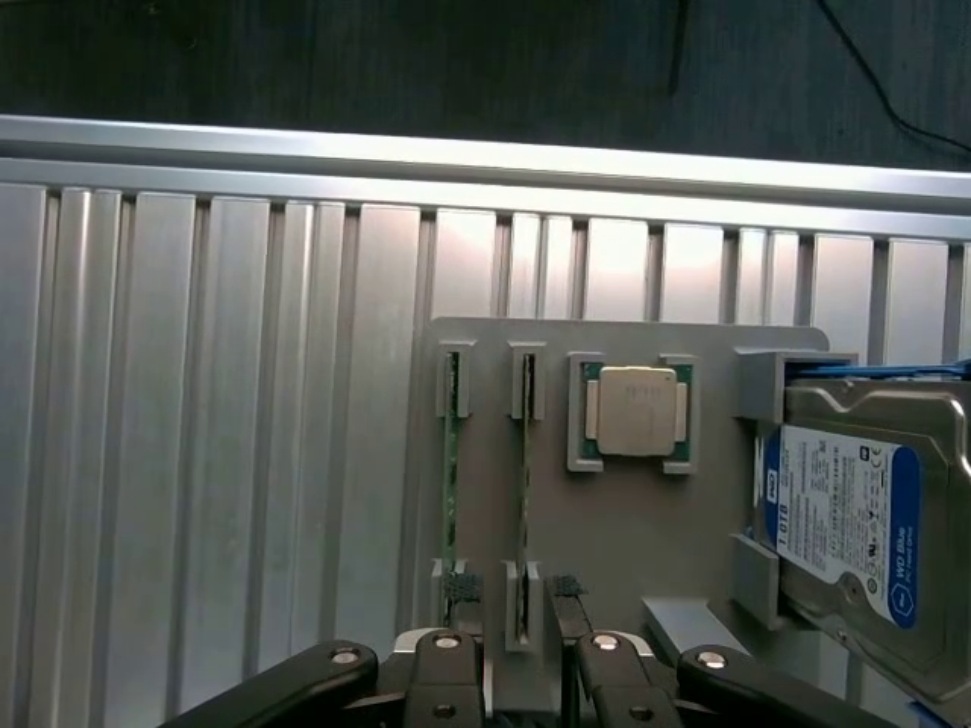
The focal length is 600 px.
width of the square silver processor chip, in centimeters? Roughly is fine. Spell it out. Four centimetres.
The ribbed metal table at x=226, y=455 — depth, in centimeters? Roughly is fine. Spell it out. Thirty-one centimetres.
Which one is closer up, the blue-labelled hard drive or the square silver processor chip? The blue-labelled hard drive.
